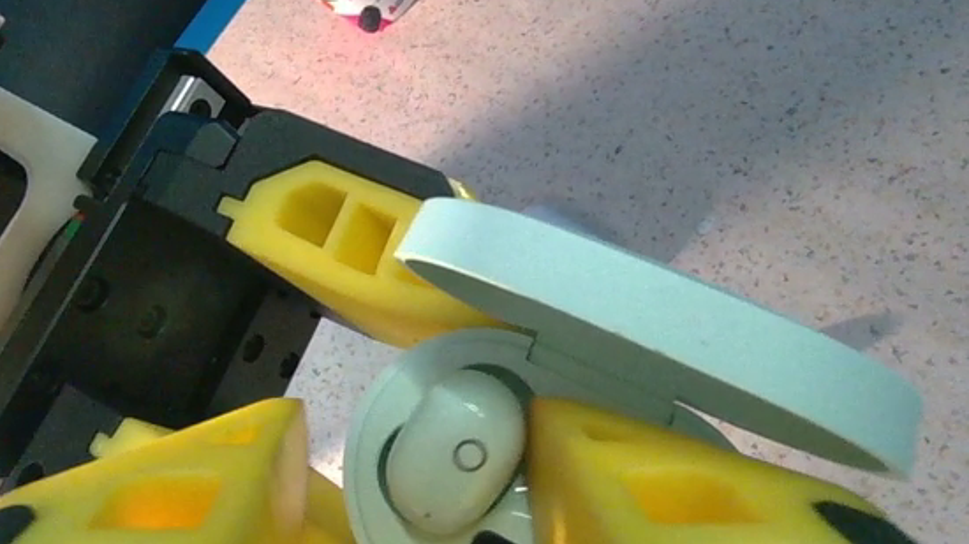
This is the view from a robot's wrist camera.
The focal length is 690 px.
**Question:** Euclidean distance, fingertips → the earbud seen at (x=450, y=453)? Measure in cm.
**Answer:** It measures 0.5 centimetres.

